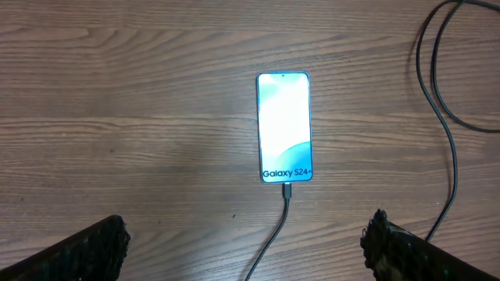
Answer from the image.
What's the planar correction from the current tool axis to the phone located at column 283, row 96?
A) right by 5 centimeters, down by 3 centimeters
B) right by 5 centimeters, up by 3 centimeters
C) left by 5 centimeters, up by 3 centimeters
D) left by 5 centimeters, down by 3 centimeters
A

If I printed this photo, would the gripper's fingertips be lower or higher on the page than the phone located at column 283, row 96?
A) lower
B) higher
A

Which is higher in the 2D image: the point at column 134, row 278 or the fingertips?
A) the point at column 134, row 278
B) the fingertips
B

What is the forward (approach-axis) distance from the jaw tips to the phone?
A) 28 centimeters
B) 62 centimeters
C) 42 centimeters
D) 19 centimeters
A

